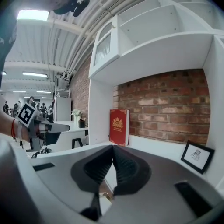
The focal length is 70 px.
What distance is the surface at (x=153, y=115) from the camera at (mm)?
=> Approximately 422 mm
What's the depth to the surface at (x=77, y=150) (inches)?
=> Approximately 14.5 in
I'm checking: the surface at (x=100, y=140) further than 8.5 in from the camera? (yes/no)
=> Yes
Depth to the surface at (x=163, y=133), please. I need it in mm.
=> Approximately 367 mm
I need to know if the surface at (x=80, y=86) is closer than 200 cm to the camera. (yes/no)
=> Yes
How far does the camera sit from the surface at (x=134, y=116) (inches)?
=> Approximately 20.9 in
